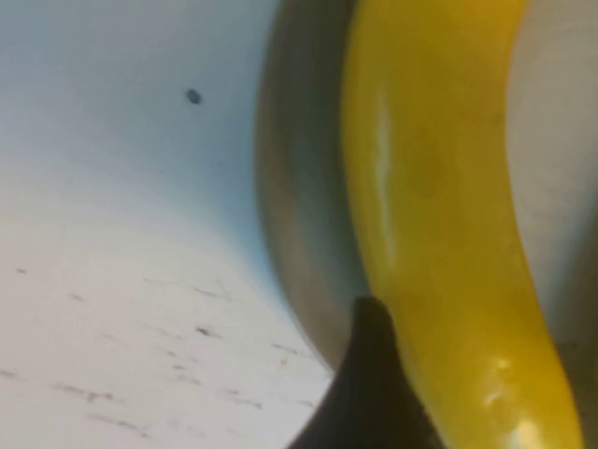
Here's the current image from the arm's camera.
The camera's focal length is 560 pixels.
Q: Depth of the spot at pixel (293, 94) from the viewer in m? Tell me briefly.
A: The spot at pixel (293, 94) sits about 0.146 m away.
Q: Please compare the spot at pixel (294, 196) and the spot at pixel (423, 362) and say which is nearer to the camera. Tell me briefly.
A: The spot at pixel (423, 362) is nearer the lens.
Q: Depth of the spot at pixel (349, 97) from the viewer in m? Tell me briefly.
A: The depth is 0.128 m.
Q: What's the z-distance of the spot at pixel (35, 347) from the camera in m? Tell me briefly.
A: About 0.149 m.
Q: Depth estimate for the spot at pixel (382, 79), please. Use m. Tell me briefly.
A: I'd estimate 0.123 m.
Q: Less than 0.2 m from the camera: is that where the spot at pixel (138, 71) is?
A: Yes.
